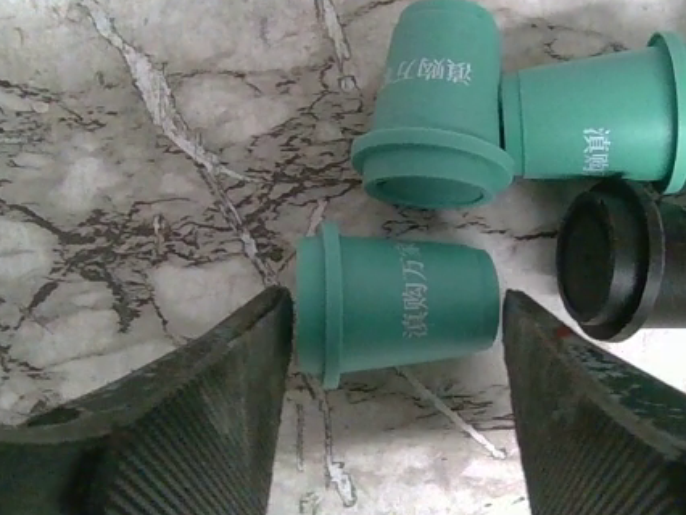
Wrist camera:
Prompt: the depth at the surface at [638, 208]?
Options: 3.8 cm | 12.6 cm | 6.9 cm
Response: 12.6 cm

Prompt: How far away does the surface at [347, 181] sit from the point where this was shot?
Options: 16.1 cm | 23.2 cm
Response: 16.1 cm

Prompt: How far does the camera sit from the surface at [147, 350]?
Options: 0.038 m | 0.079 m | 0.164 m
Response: 0.164 m

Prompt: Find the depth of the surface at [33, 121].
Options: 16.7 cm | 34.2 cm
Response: 16.7 cm

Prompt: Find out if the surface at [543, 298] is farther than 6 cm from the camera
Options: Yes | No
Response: Yes

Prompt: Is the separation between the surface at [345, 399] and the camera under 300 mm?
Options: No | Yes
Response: Yes

